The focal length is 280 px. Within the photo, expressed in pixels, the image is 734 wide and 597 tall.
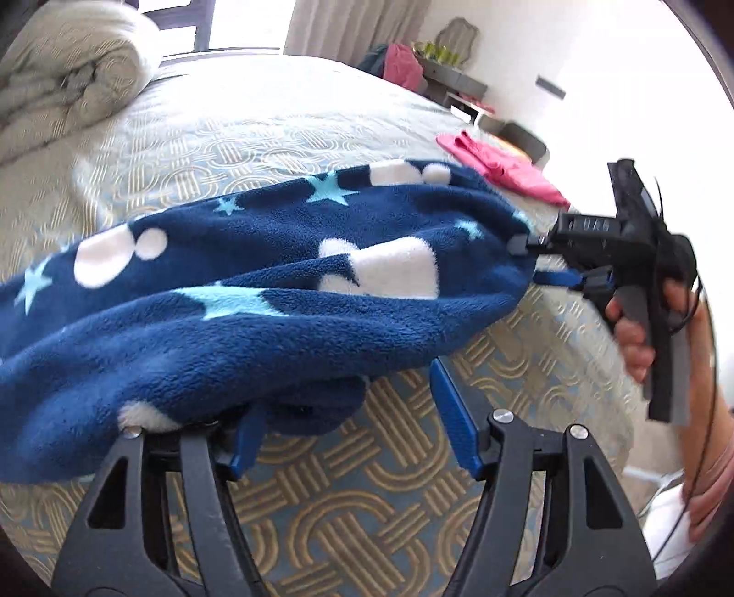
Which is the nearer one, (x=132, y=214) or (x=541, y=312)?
(x=132, y=214)

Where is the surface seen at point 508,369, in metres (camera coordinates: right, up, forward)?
(0.138, -0.069, 0.223)

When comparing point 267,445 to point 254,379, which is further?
point 267,445

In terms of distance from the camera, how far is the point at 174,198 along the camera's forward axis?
0.846 ft

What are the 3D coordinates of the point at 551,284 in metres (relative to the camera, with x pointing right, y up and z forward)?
(0.208, 0.008, 0.250)

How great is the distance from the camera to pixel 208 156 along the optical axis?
320 millimetres

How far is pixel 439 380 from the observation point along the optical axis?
0.326 feet

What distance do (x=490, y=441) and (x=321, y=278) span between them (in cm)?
11.5

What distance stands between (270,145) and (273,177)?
0.094m

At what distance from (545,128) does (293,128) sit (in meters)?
2.081

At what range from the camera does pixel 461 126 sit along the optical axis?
77.2cm

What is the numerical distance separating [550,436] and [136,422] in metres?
0.125

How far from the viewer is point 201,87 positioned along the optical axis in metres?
0.532

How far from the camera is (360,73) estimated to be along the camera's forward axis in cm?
103.8

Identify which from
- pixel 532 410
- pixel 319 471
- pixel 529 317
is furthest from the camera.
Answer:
pixel 529 317

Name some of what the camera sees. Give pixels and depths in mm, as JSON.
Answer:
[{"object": "patterned bedspread", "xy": [349, 515], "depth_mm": 124}]

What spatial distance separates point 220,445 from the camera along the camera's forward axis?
6.4 cm

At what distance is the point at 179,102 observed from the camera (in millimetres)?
447
